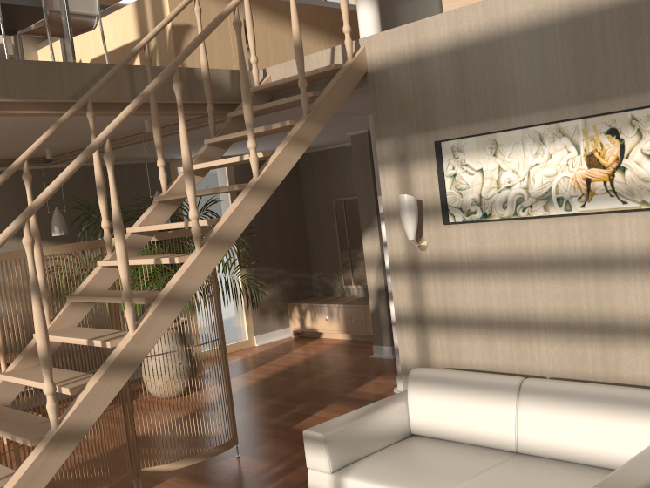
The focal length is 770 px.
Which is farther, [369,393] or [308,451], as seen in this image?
[369,393]

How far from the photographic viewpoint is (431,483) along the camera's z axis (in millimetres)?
3490

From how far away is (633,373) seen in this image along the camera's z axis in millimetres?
3762

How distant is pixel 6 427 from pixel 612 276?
2995 mm

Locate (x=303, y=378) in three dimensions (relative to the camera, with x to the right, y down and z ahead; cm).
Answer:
(-21, 133, 766)

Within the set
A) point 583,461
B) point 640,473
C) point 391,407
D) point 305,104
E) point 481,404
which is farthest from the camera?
point 305,104

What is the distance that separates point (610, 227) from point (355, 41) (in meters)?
2.03

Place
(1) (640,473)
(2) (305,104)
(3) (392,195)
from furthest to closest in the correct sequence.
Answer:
(3) (392,195)
(2) (305,104)
(1) (640,473)

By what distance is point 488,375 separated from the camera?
394 centimetres

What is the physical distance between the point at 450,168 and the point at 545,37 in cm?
91

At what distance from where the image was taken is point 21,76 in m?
4.45

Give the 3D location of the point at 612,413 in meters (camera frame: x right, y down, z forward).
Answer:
(1.28, 0.76, 3.37)

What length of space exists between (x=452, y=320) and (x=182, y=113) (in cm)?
195

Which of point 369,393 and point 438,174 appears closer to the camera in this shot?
point 438,174

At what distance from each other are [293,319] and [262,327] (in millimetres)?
405

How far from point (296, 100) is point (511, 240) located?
5.11 feet

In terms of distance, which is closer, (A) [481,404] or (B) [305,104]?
(A) [481,404]

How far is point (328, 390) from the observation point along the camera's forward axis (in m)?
7.04

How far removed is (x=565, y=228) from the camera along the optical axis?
3.94 m

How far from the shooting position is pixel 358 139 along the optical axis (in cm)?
808

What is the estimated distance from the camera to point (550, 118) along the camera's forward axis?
12.9ft

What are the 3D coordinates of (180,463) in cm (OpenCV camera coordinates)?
(-94, 143, 509)

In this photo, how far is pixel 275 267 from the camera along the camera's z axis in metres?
10.1
